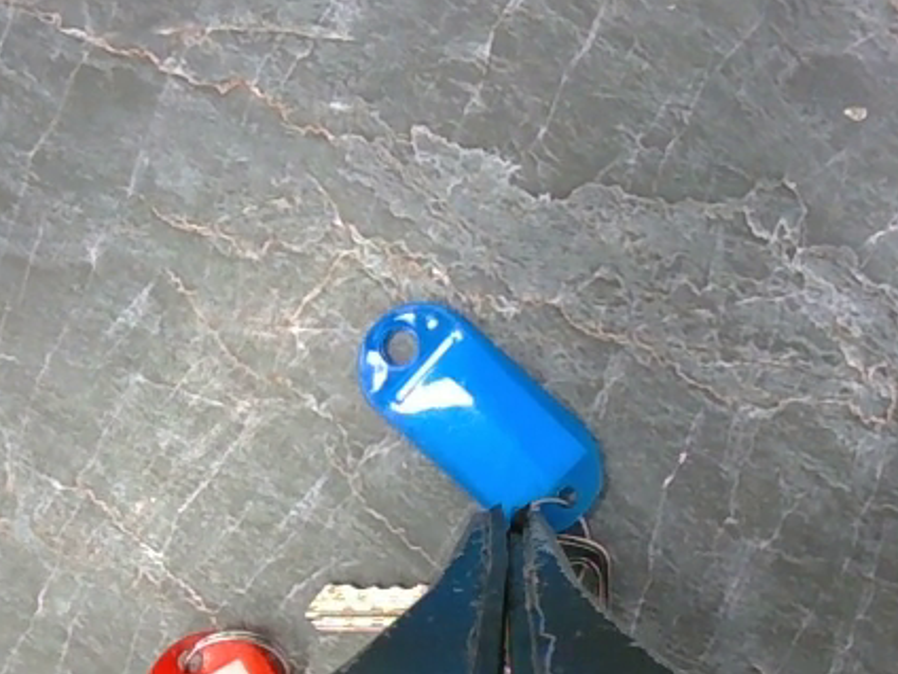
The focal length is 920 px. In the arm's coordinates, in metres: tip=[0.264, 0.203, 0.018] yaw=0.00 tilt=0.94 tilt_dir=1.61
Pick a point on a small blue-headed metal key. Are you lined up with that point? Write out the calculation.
Small blue-headed metal key: at (445, 386)
Spot straight below the gripper: (512, 526)
Offset right in the picture ≈ -0.011 m
Offset up in the picture ≈ 0.023 m
Picture right, in the arm's axes = (cos(yaw), sin(yaw)) = (cos(0.00), sin(0.00)) = (1.000, 0.000)
Picture up, in the arm's axes = (-sin(yaw), cos(yaw)) = (0.000, 1.000)
Move = offset right * picture right + offset up * picture up = -0.011 * (1.000, 0.000) + 0.023 * (0.000, 1.000) = (-0.011, 0.023) m
New position = tip + move = (0.264, 0.203) + (-0.011, 0.023) = (0.253, 0.226) m
Length of the move = sqrt((-0.011)^2 + 0.023^2) = 0.025 m
Lined up (within 0.02 m)? 0.025 >= 0.02, so no
